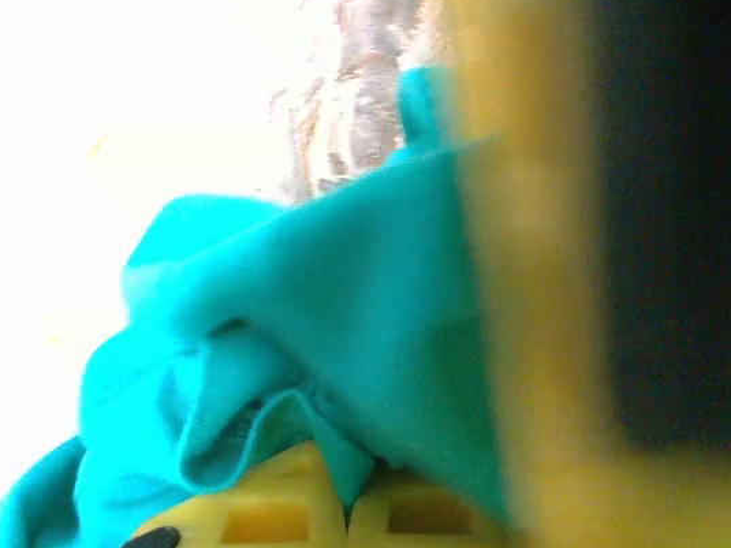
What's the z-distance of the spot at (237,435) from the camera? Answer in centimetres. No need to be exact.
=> ~8 centimetres
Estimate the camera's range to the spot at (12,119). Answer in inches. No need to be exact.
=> ~6 inches
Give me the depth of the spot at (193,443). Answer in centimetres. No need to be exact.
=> ~7 centimetres
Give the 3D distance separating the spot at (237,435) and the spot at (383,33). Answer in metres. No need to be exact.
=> ~0.20 metres
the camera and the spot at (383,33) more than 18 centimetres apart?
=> yes
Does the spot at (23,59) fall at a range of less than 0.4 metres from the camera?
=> yes
